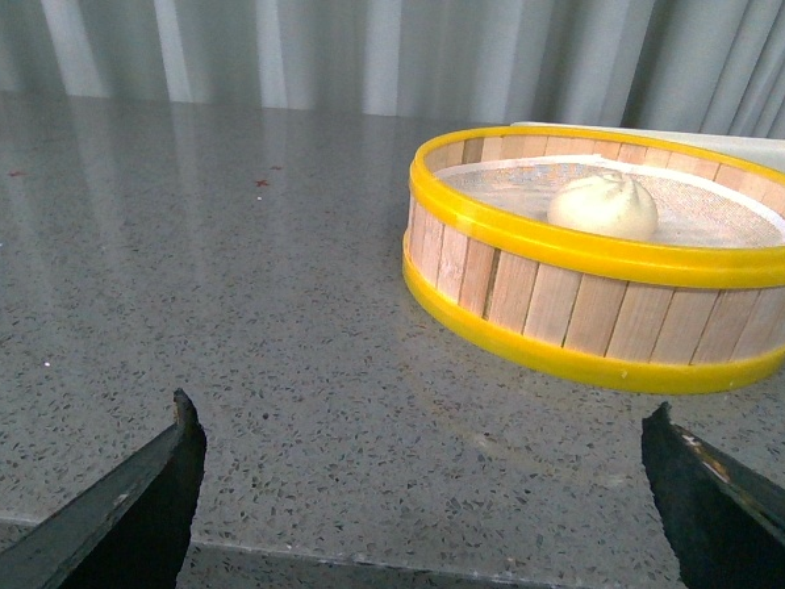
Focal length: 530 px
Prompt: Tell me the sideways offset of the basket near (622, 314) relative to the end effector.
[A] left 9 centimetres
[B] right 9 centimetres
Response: B

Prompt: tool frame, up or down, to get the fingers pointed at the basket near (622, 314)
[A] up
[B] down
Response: B

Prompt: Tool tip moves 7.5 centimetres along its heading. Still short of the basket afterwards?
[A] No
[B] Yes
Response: B

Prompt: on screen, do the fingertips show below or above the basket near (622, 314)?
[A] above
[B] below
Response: B

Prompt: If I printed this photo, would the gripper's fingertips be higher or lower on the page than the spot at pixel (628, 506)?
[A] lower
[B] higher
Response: B

